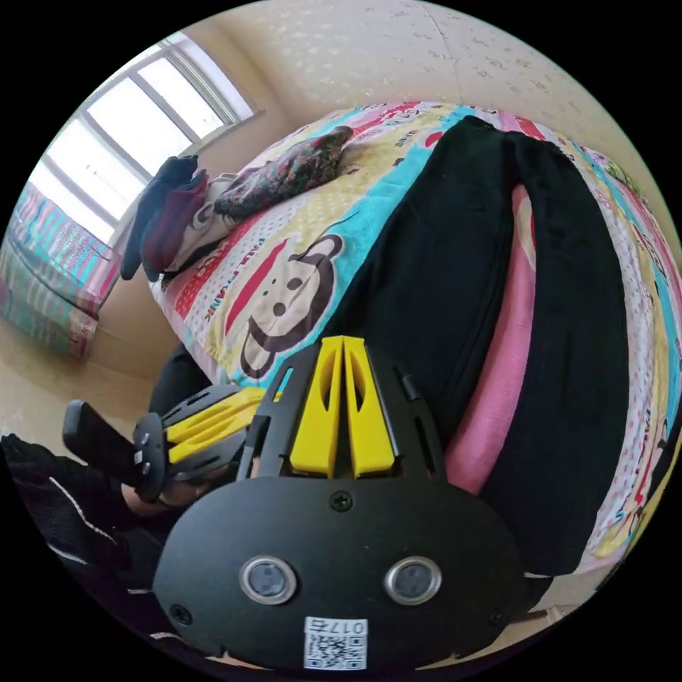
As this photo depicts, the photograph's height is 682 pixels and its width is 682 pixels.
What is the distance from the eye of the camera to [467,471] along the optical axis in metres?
0.115

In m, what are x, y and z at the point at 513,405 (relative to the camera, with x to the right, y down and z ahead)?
(0.143, 0.047, 0.121)

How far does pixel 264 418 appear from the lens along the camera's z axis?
0.072m

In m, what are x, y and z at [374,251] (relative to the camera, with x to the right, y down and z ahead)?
(0.040, -0.107, 0.205)

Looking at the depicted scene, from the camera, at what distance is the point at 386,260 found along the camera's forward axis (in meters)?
0.197

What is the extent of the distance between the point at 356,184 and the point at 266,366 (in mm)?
355

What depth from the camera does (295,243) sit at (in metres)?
0.281

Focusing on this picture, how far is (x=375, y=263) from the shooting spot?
198 mm

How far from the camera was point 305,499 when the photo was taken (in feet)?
0.145

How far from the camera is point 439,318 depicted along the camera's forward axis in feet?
0.530

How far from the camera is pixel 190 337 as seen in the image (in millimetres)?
322

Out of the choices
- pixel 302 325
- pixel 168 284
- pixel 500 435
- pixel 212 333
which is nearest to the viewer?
pixel 500 435

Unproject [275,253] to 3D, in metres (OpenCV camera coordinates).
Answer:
(-0.101, -0.149, 0.287)

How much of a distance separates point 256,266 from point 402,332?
0.258 meters

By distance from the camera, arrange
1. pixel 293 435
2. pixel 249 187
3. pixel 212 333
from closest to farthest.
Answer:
pixel 293 435, pixel 212 333, pixel 249 187

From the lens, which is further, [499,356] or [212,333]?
[212,333]

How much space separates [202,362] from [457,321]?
1.259ft

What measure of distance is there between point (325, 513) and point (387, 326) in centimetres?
14.7

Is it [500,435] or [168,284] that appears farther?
[168,284]

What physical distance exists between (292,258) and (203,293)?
8.26 inches

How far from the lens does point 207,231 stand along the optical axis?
0.399 m

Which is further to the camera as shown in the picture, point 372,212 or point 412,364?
point 372,212

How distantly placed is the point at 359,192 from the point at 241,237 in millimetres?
267
